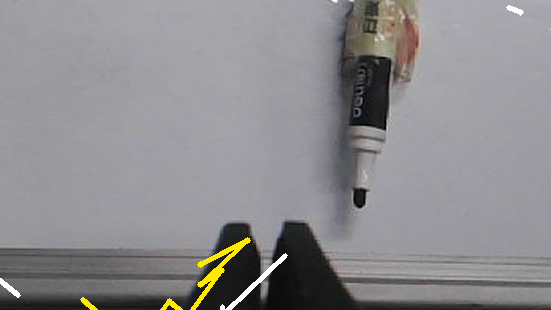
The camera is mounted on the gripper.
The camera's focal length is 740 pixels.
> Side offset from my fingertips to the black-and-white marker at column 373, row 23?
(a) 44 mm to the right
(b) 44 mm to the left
(a)
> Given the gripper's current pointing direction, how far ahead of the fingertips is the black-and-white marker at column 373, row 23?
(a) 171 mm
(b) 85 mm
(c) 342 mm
(a)
